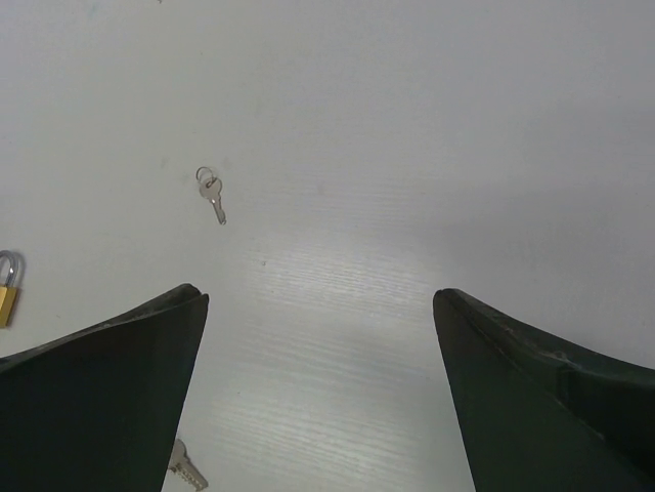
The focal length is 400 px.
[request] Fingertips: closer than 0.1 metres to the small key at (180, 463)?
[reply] No.
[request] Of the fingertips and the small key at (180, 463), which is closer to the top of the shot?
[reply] The fingertips.
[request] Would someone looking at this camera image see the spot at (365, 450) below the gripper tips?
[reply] Yes.
